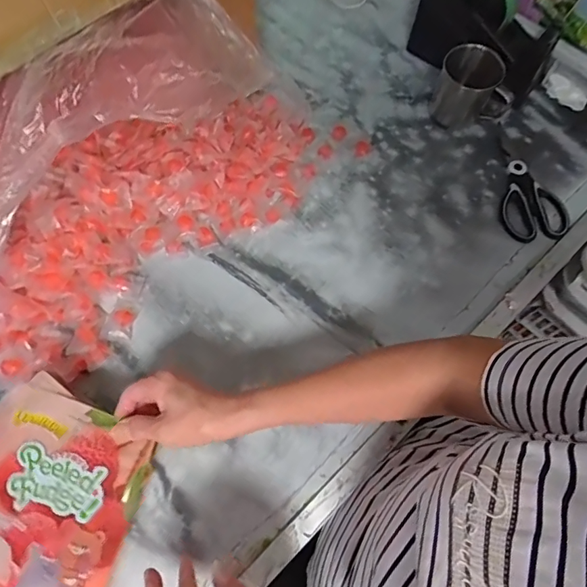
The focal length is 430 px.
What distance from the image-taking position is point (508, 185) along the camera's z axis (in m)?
0.611

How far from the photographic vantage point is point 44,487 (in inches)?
16.26

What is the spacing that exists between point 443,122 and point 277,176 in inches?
10.20

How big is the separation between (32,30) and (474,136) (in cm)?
57.4

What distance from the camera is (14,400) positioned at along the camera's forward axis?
0.430 m

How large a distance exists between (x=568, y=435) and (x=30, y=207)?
604 millimetres

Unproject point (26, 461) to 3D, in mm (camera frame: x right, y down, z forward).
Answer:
(-256, 161, 416)

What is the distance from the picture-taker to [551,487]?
24.1 cm

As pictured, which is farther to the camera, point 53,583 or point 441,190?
point 441,190

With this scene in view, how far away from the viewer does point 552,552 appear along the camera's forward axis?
22.3 centimetres

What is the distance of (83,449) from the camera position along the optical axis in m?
0.413

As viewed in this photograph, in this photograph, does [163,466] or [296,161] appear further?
[296,161]

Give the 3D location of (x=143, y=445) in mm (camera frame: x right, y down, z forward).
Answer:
(-142, 145, 413)

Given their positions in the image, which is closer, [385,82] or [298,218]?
[298,218]

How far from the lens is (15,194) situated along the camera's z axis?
0.447m

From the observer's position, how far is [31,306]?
49.9cm

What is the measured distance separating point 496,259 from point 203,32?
47.0 cm

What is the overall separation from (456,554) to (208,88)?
49.8cm

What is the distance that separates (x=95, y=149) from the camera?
0.575m

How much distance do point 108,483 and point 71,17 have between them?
1.658 feet

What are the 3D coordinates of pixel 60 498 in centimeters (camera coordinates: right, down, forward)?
(-21.9, 19.2, 40.8)

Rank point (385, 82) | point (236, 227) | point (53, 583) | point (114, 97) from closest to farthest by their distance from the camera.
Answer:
point (53, 583), point (114, 97), point (236, 227), point (385, 82)

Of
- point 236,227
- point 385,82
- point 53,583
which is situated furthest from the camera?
point 385,82
